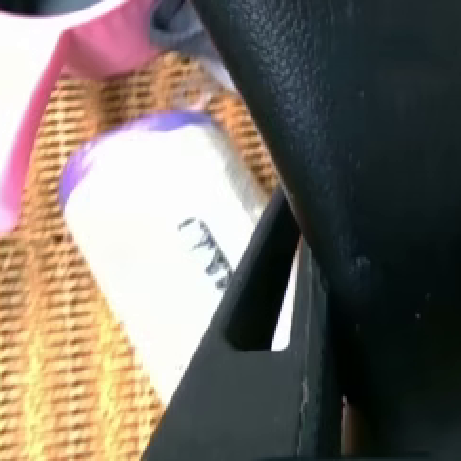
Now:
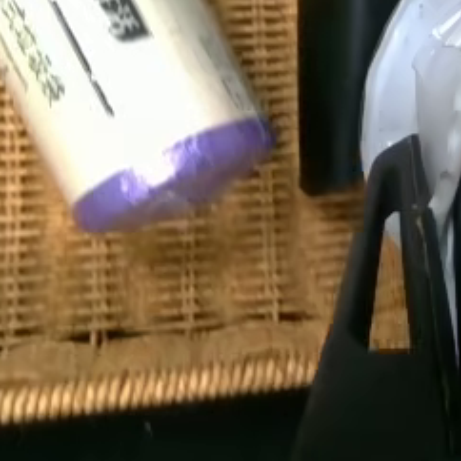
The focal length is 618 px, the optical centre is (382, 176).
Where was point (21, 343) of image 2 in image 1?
out of view
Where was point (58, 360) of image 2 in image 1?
out of view
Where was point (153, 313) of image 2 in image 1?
out of view
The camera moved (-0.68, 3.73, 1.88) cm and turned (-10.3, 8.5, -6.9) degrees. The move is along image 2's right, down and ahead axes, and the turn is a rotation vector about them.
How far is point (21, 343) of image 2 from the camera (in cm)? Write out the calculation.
Match in image 1: out of view, so can't triangulate
Depth ≈ 20.7 cm
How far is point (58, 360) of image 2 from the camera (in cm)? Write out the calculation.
Match in image 1: out of view, so can't triangulate
Depth ≈ 20.0 cm
